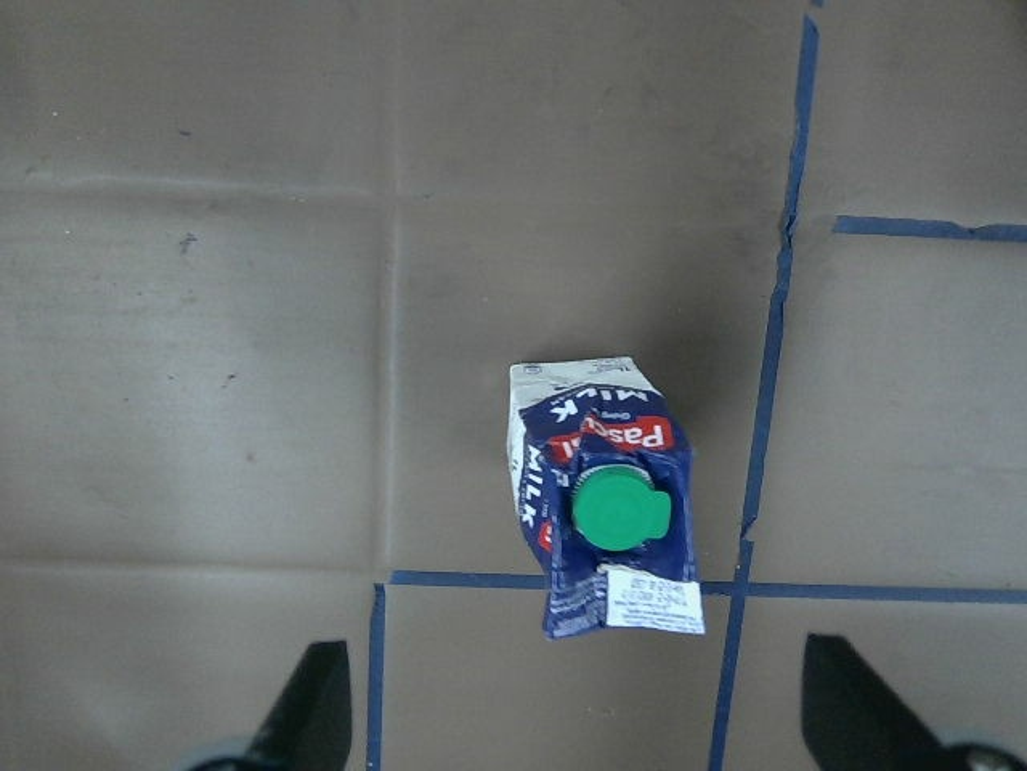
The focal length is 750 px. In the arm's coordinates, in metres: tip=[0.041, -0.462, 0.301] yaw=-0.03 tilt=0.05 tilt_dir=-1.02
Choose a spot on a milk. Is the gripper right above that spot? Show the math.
Milk: at (610, 500)
Where the gripper would land: (539, 487)
Offset right in the picture ≈ 0.026 m
Offset up in the picture ≈ -0.003 m
Picture right, in the arm's axes = (cos(yaw), sin(yaw)) = (cos(-0.03), sin(-0.03)) = (1.000, -0.030)
Picture up, in the arm's axes = (-sin(yaw), cos(yaw)) = (0.030, 1.000)
Move = offset right × picture right + offset up × picture up = 0.026 × (1.000, -0.030) + (-0.003) × (0.030, 1.000) = (0.026, -0.004) m
New position = tip + move = (0.041, -0.462) + (0.026, -0.004) = (0.067, -0.466) m
Length of the move = √(0.026² + (-0.004)²) = 0.026 m
Lined up (within 0.02 m)? 0.026 ≥ 0.02, so no
